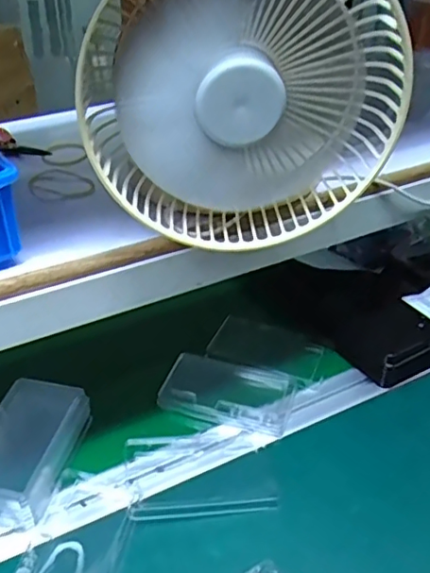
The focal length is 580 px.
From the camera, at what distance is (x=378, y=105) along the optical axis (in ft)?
1.226

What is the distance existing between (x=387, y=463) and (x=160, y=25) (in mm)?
436

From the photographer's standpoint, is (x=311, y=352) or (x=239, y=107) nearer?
(x=239, y=107)

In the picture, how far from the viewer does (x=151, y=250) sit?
42.1cm

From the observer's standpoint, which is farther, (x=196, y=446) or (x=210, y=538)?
(x=196, y=446)

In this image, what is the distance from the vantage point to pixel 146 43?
0.344 meters

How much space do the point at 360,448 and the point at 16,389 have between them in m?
0.337

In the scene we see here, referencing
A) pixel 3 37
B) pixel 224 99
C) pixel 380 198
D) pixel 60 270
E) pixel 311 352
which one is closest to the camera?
pixel 224 99

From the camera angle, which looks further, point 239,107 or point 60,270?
point 60,270

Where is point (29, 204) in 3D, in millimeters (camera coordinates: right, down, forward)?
(-172, -76, 522)

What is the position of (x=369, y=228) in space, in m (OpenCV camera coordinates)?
(0.138, -0.052, 0.523)

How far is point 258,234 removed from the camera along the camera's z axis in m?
0.417

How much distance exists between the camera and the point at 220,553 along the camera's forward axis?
46.0 cm

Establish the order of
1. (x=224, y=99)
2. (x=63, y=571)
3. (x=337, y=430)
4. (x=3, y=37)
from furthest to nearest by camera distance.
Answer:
1. (x=3, y=37)
2. (x=337, y=430)
3. (x=63, y=571)
4. (x=224, y=99)

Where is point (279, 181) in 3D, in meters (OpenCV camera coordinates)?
(0.047, -0.077, 0.424)

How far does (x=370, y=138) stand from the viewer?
15.25 inches

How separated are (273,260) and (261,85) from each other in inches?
6.61

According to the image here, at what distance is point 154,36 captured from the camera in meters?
0.342

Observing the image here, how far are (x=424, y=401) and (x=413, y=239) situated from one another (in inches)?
8.96

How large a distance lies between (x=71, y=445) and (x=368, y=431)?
286mm

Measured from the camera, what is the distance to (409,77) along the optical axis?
0.341 metres

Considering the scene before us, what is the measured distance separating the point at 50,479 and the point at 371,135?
39.0 cm

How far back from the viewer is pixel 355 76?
383 mm
